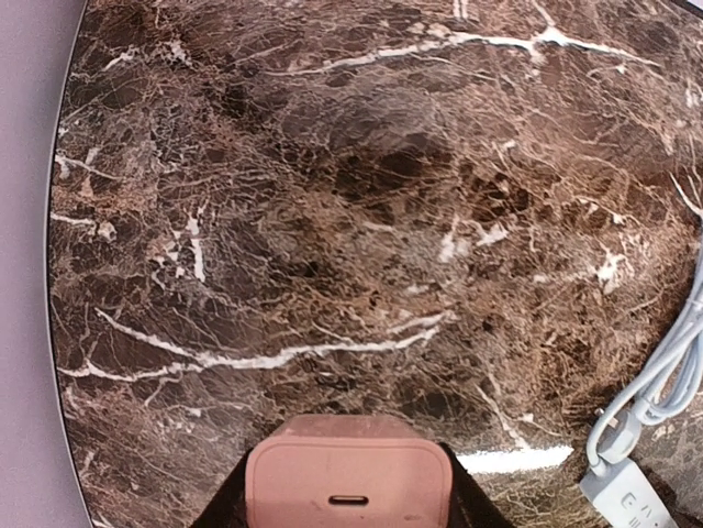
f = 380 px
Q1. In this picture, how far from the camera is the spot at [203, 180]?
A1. 8.4 in.

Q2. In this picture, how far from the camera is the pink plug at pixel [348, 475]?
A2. 2.7 in.

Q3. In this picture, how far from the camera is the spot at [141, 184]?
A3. 8.5 in.

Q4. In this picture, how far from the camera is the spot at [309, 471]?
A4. 2.7 in.

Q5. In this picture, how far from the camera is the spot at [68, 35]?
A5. 8.3 in.

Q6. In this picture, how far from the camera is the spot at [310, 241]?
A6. 8.4 in.

